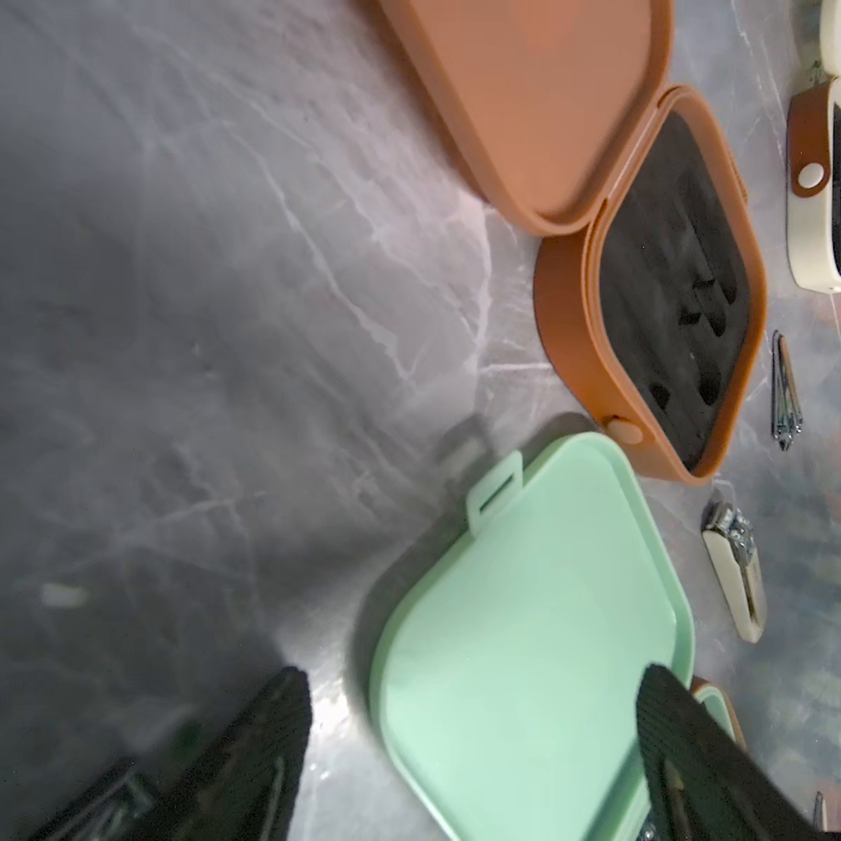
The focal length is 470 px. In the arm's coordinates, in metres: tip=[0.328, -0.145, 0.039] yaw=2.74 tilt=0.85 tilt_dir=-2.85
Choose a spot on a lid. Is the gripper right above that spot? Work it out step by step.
Lid: pixel (531, 618)
Going straight down, the gripper lands at: (411, 645)
Gap right in the image ≈ 0.042 m
Gap up in the image ≈ -0.004 m
Image right, in the arm's axes = (cos(yaw), sin(yaw)) = (cos(2.74), sin(2.74)) = (-0.920, 0.391)
Image up, in the arm's axes = (-sin(yaw), cos(yaw)) = (-0.391, -0.920)
Move = gap right * image right + gap up * image up = 0.042 * (-0.920, 0.391) + (-0.004) * (-0.391, -0.920) = (-0.037, 0.020) m
Goal = tip + move = (0.328, -0.145) + (-0.037, 0.020) = (0.291, -0.125) m
Distance to move = sqrt((-0.037)^2 + 0.020^2) = 0.042 m
Lined up (within 0.02 m)? 0.042 >= 0.02, so no
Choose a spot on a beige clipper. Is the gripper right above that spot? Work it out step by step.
Beige clipper: pixel (740, 575)
Going straight down, the gripper lands at: (411, 645)
Gap right in the image ≈ 0.175 m
Gap up in the image ≈ -0.014 m (measured parallel to the ground, though from here the point appears above the landing spot)
Image right, in the arm's axes = (cos(yaw), sin(yaw)) = (cos(2.74), sin(2.74)) = (-0.920, 0.391)
Image up, in the arm's axes = (-sin(yaw), cos(yaw)) = (-0.391, -0.920)
Move = gap right * image right + gap up * image up = 0.175 * (-0.920, 0.391) + (-0.014) * (-0.391, -0.920) = (-0.156, 0.081) m
Goal = tip + move = (0.328, -0.145) + (-0.156, 0.081) = (0.172, -0.064) m
Distance to move = sqrt((-0.156)^2 + 0.081^2) = 0.176 m
Lined up (within 0.02 m)? 0.176 >= 0.02, so no
